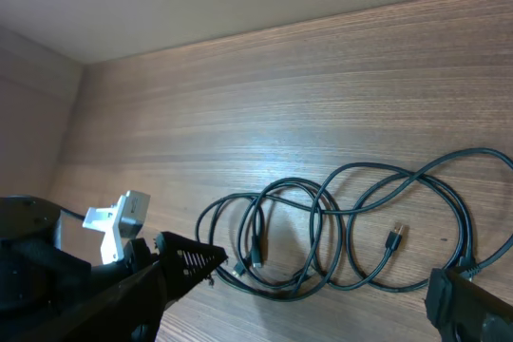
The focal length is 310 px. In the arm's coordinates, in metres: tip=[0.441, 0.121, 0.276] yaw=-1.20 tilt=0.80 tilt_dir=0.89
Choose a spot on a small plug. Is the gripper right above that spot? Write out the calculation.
Small plug: pixel (393, 240)
Going straight down, the gripper lands at: (417, 258)
Error right in the picture ≈ -0.023 m
Error up in the picture ≈ 0.020 m
Picture right, in the arm's axes = (cos(yaw), sin(yaw)) = (cos(-1.20), sin(-1.20)) = (0.362, -0.932)
Picture up, in the arm's axes = (-sin(yaw), cos(yaw)) = (0.932, 0.362)
Move = error right × picture right + error up × picture up = -0.023 × (0.362, -0.932) + 0.020 × (0.932, 0.362) = (0.010, 0.029) m
Target = tip + move = (0.441, 0.121) + (0.010, 0.029) = (0.451, 0.150) m
Length of the move = √(0.010² + 0.029²) = 0.031 m
Lined up (within 0.02 m)? 0.031 ≥ 0.02, so no
